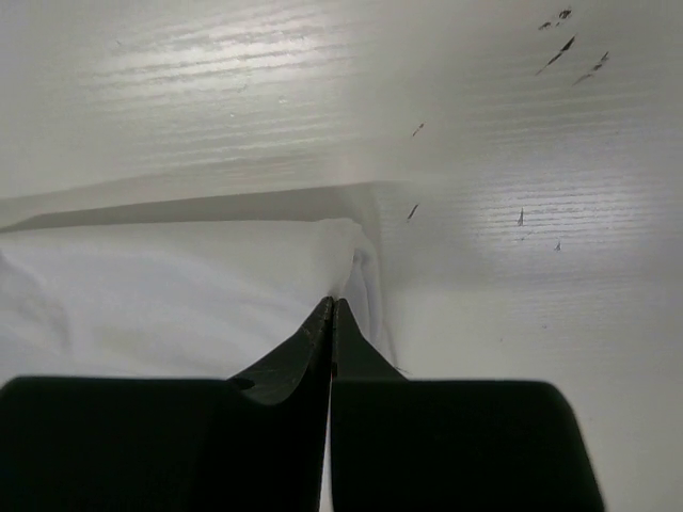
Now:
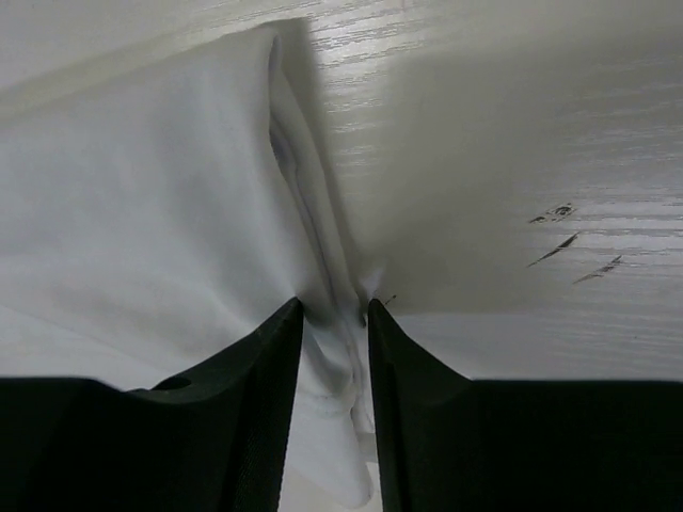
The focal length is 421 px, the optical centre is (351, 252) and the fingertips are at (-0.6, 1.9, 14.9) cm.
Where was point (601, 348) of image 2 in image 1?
[593, 148]
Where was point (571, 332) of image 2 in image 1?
[570, 135]
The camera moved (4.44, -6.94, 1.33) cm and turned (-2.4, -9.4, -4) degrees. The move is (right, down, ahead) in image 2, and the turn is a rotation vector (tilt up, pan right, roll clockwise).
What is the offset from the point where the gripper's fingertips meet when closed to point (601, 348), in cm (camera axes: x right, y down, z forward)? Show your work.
Same point in image 1: (593, 148)
Lens distortion: small
Without the rotation = (593, 148) rotated by (2.4, 9.4, 4) degrees = (708, 137)
Parallax in y = 137 - 348 = -211 px
Pixels from centre = 137 - 252 = -115 px
Depth = (focal length × move down - pixels from centre × move ahead) / parallax = (421 × (-6.94) - (-115) × 1.33) / (-211) = (-2921.74 - (-152.95)) / (-211) = -2768.79 / (-211) = 13.1 cm
Right of the camera = (x - centre x) × depth / focal length = (601 - 351) × 13.1 / 421 = 7.8 cm
Down from the camera = (y - centre y) × depth / focal length = (348 - 252) × 13.1 / 421 = 3.0 cm
From the fingertips = (right, down, depth) - fingertips = (7.8, 3.0, 13.1) - (-0.6, 1.9, 14.9) = (8.4, 1.1, -1.8) cm
Between the fingers? no
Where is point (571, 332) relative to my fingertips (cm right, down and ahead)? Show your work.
Same point in image 1: (570, 135)
Lens distortion: small
Without the rotation = (570, 135) rotated by (2.4, 9.4, 4) degrees = (680, 122)
Parallax in y = 122 - 332 = -210 px
Pixels from centre = 122 - 252 = -130 px
Depth = (focal length × move down - pixels from centre × move ahead) / parallax = (421 × (-6.94) - (-130) × 1.33) / (-210) = (-2921.74 - (-172.9)) / (-210) = -2748.84 / (-210) = 13.1 cm
Right of the camera = (x - centre x) × depth / focal length = (571 - 351) × 13.1 / 421 = 6.8 cm
Down from the camera = (y - centre y) × depth / focal length = (332 - 252) × 13.1 / 421 = 2.5 cm
From the fingertips = (right, down, depth) - fingertips = (6.8, 2.5, 13.1) - (-0.6, 1.9, 14.9) = (7.4, 0.6, -1.8) cm
Between the fingers? no
